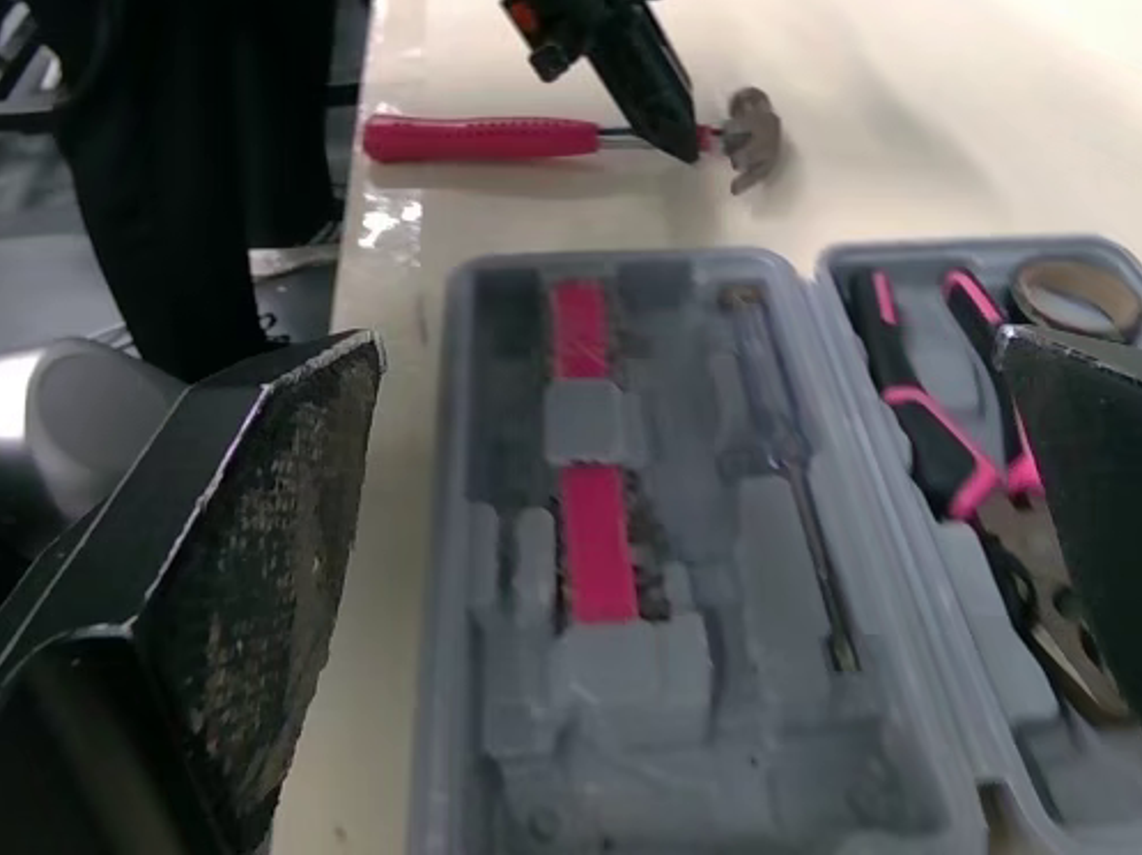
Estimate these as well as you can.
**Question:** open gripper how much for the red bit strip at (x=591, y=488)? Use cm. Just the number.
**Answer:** 1.5

